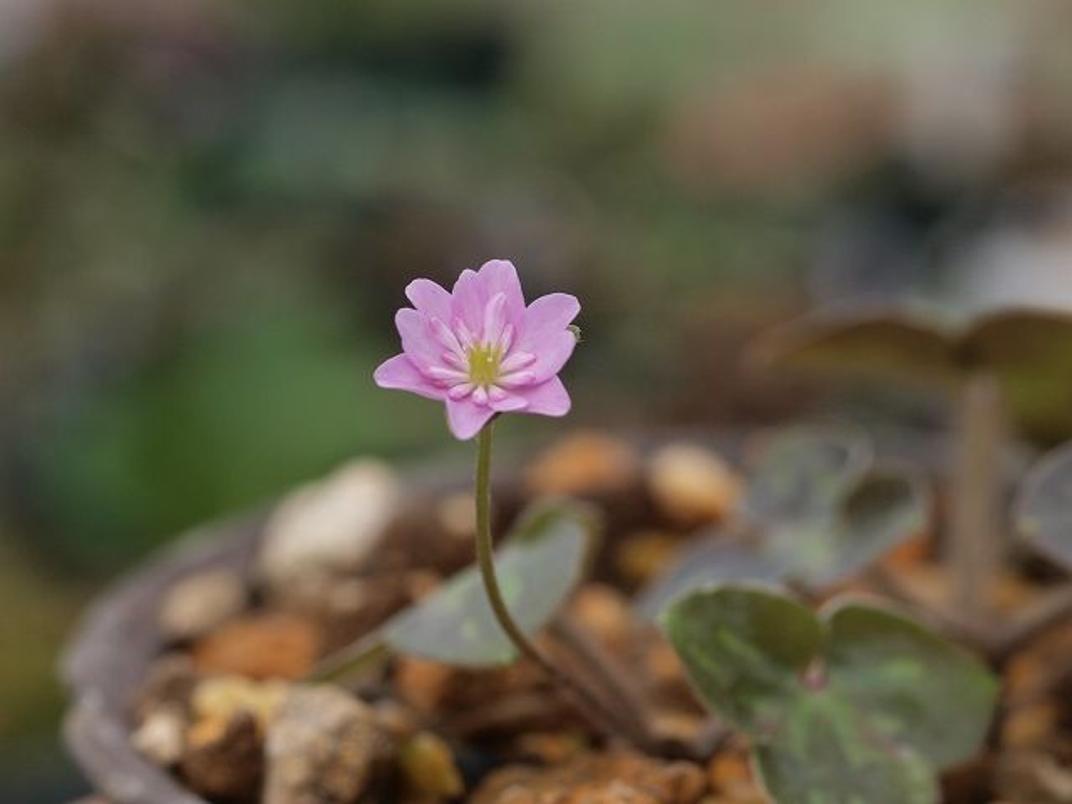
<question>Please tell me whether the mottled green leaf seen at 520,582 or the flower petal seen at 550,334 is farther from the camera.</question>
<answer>mottled green leaf</answer>
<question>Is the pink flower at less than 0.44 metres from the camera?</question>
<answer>yes</answer>
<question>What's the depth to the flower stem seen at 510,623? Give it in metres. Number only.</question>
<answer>0.231</answer>
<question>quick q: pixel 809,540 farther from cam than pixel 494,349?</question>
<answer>yes</answer>
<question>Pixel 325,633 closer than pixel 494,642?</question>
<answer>no</answer>
